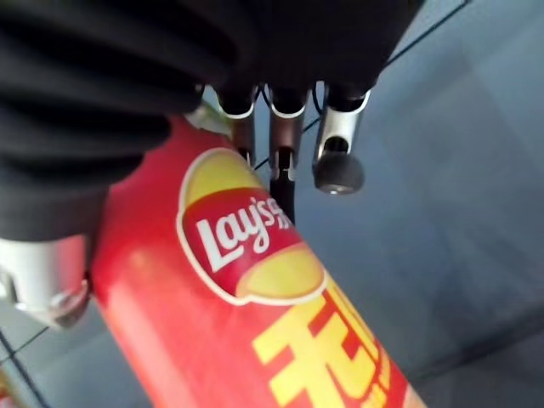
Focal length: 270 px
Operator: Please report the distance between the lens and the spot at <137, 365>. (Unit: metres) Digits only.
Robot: 0.070
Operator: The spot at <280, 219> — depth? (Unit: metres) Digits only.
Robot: 0.083
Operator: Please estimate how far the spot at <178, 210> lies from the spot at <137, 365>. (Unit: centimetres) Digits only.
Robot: 4.2
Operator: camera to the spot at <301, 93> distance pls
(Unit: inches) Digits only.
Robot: 4.4
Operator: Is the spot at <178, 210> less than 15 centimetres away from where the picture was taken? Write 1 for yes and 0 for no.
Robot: 1
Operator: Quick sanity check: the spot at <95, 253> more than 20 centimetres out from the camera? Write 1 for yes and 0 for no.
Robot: 0
